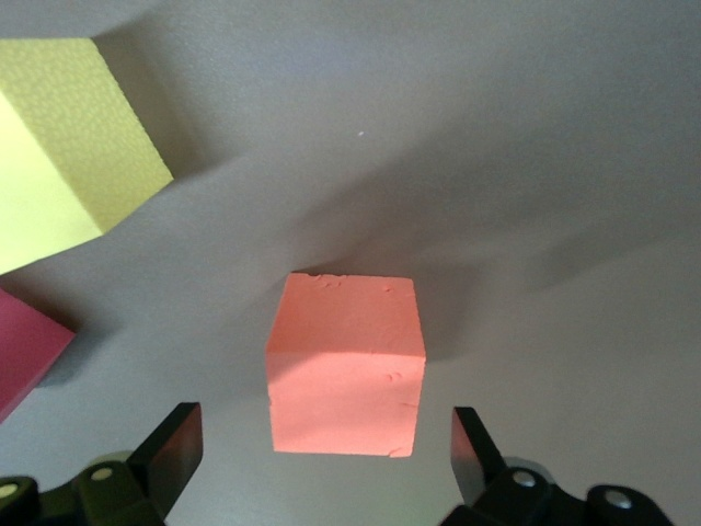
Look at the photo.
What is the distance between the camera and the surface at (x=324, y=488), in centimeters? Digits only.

29.9

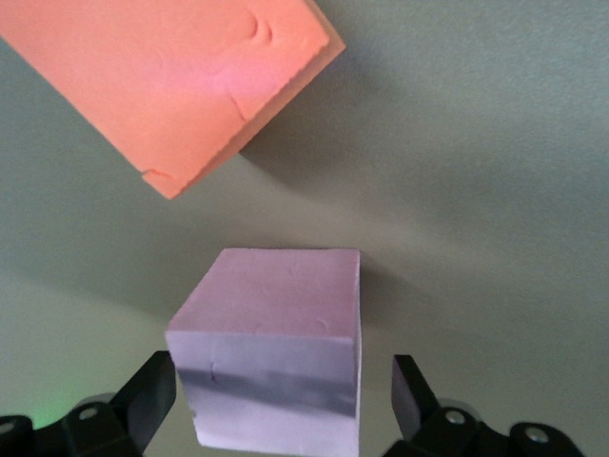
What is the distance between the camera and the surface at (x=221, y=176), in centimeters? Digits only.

15.8

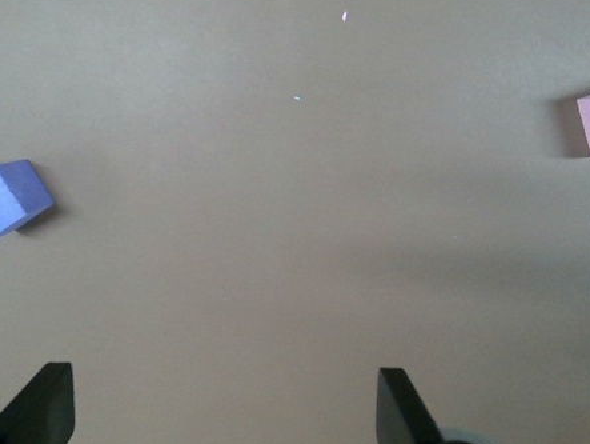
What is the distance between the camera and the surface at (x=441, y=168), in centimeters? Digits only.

53.2

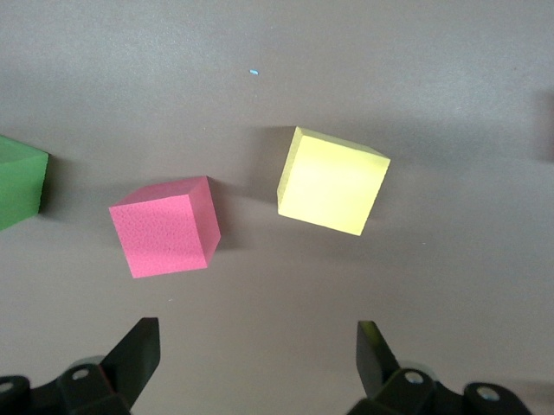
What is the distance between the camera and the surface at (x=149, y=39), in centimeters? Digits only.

25.7

